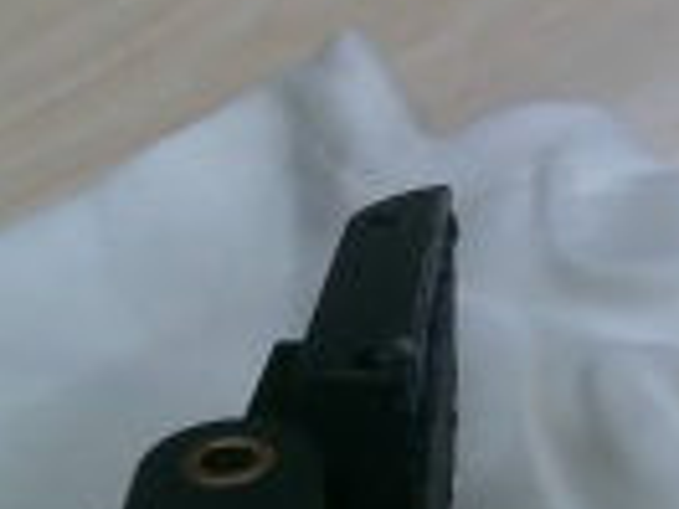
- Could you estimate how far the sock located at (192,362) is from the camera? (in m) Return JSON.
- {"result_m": 0.171}
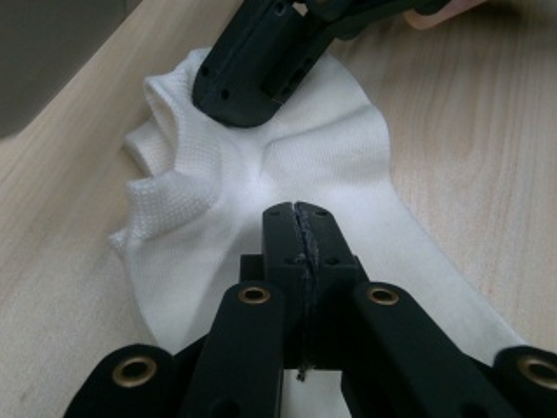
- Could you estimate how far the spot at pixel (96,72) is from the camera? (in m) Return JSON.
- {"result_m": 0.134}
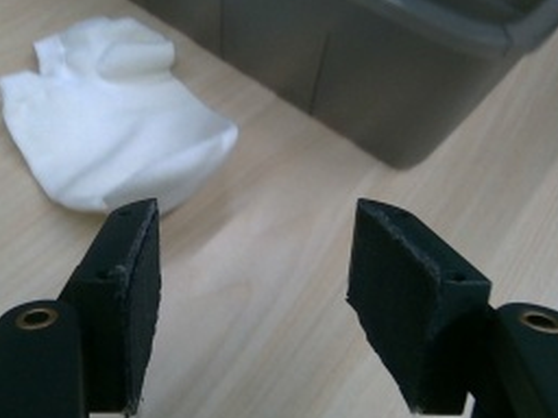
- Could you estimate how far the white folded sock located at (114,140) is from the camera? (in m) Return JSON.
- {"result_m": 0.208}
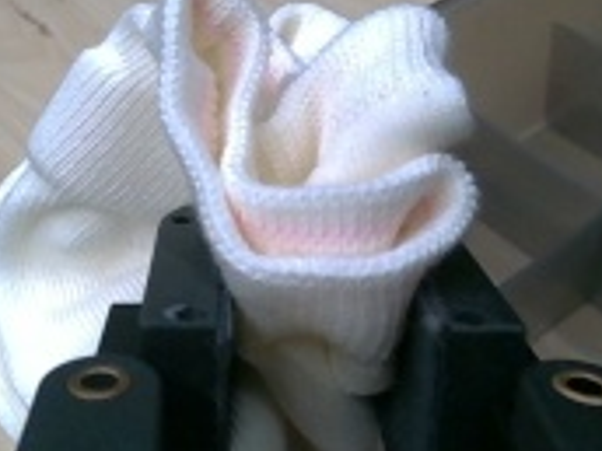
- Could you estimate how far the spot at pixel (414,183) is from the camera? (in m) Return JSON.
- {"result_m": 0.076}
